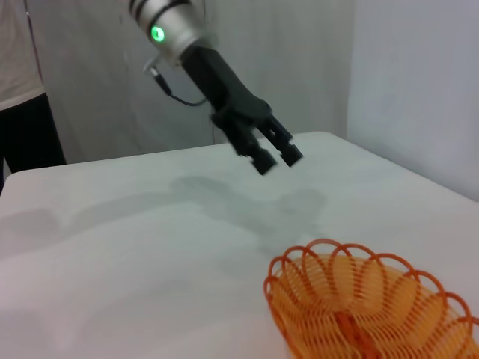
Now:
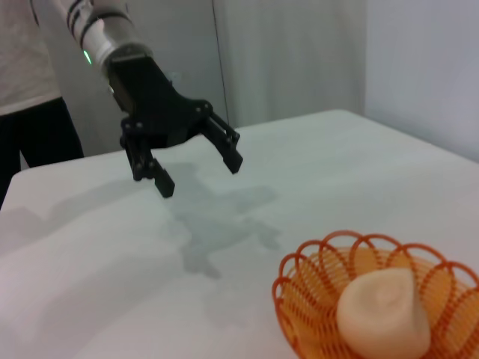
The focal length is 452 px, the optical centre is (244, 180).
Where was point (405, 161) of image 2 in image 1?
[381, 184]
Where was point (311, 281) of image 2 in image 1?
[294, 282]
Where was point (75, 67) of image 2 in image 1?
[65, 74]
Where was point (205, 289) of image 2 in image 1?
[195, 288]
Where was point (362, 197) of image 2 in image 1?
[341, 214]
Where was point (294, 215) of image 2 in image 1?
[278, 226]
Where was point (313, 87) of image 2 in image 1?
[298, 109]
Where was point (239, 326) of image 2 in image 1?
[227, 322]
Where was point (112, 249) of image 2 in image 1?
[107, 249]
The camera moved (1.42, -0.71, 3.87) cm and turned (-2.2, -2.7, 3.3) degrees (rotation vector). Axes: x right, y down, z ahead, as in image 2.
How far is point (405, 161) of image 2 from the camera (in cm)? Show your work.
Same point in image 1: (381, 184)
Lens distortion: small
Corrected for the turn = (381, 184) rotated by (2.2, 2.7, -3.3) degrees = (404, 158)
Shift in y = 158 − 161 = -3 px, too small to triangulate
Depth by eye ≈ 64.5 cm
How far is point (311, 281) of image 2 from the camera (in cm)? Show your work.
Same point in image 1: (294, 282)
Lens distortion: small
Corrected for the turn = (294, 282) rotated by (2.2, 2.7, -3.3) degrees = (321, 261)
Shift in y = 261 − 281 = -20 px
Pixels from centre = 261 − 180 = 81 px
Depth = (focal length × move down − pixels from centre × move ahead) ÷ shift = (452 × (-0.71) − 81 × 3.87) ÷ (-20) = (-320.92 − 313.47) ÷ (-20) = -634.39 ÷ (-20) = 31.7 cm
